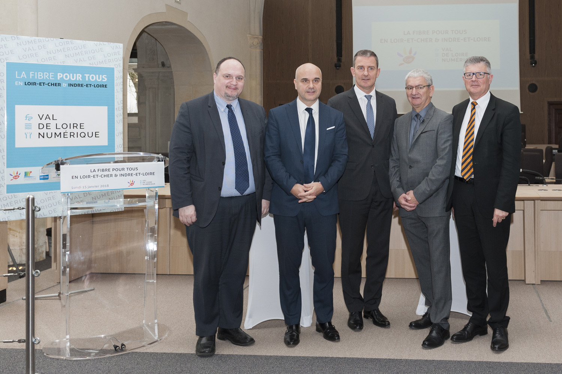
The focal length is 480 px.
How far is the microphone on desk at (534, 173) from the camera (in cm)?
644.9
